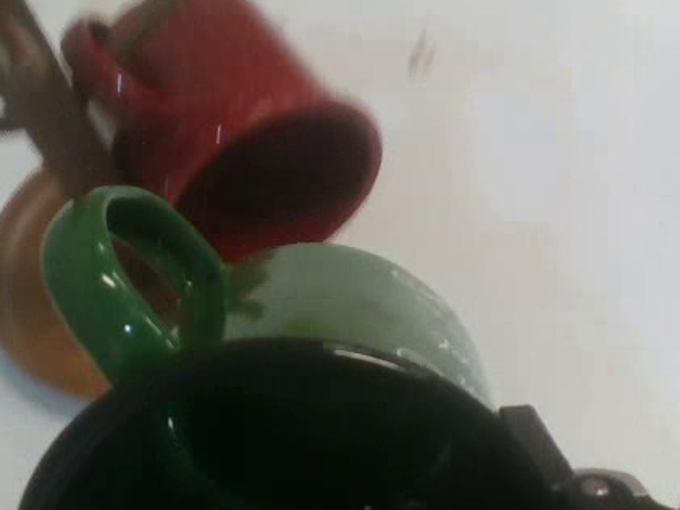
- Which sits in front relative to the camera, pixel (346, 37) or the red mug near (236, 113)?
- Pretty sure it's the red mug near (236, 113).
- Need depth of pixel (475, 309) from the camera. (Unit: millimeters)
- 451 mm from the camera.
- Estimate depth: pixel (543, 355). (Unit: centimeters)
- I'd say 43.9 cm.
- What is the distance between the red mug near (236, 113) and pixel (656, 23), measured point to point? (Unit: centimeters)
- I'd say 27.1 cm.
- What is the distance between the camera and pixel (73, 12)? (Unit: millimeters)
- It's roughly 546 mm from the lens.
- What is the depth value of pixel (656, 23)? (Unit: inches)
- 20.3 in or so.
